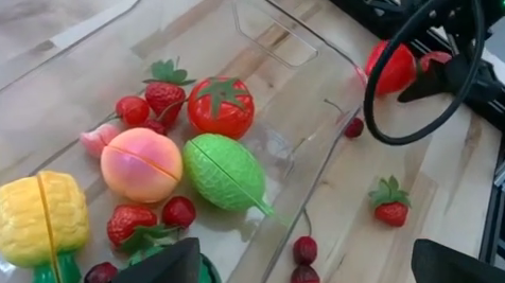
<question>Not the length, the width: how wide is the tomato?</question>
<answer>Roughly 5.2cm.</answer>
<question>Not the length, the width: how wide is the green fruit?</question>
<answer>Roughly 4.8cm.</answer>
<question>closer one? the strawberry / the green fruit</question>
<answer>The green fruit.</answer>
<question>Quick question, how long is the green fruit?</question>
<answer>Roughly 8.0cm.</answer>
<question>Need depth of the tomato from the camera.</question>
<answer>Roughly 26.4cm.</answer>
